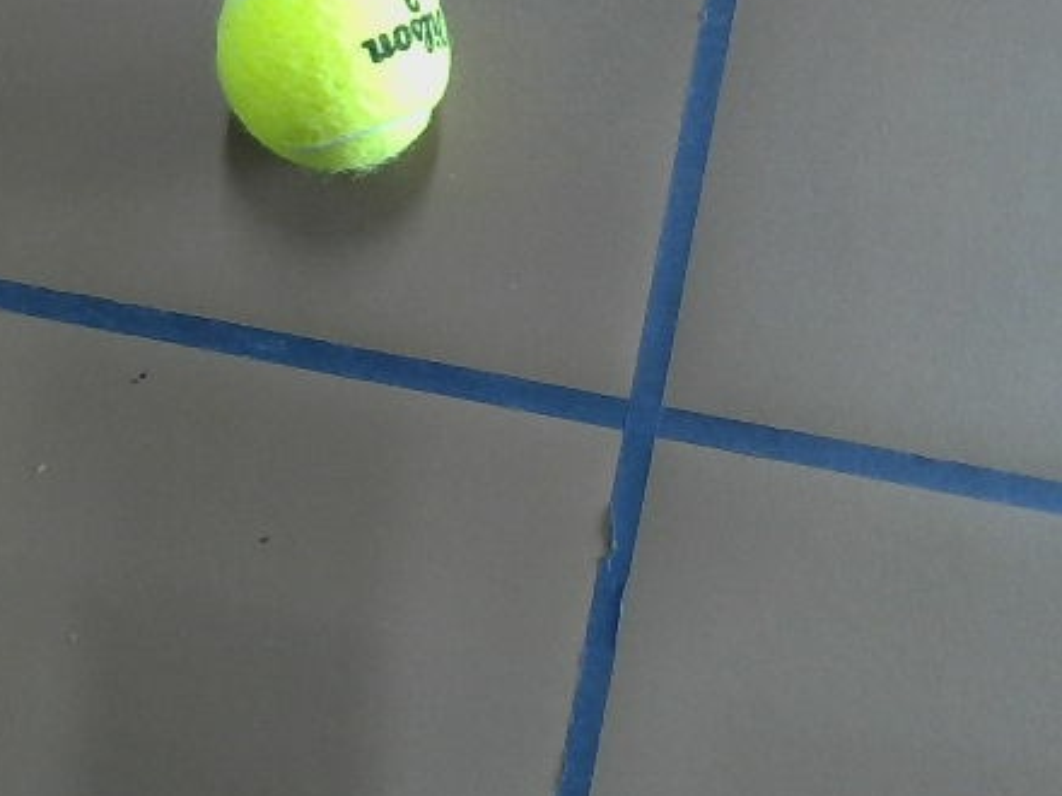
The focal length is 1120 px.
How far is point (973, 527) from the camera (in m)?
0.350
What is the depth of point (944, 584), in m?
0.349
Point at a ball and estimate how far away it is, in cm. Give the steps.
Location: (331, 30)
Edges: (218, 49), (450, 49)
Size in the image = 450 - 218 = 232 px
Real size ≈ 6.5 cm
Depth = focal length * real size / size in the image = 1120 * 6.5 / 232 = 31.4 cm
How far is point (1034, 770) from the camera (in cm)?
34.5
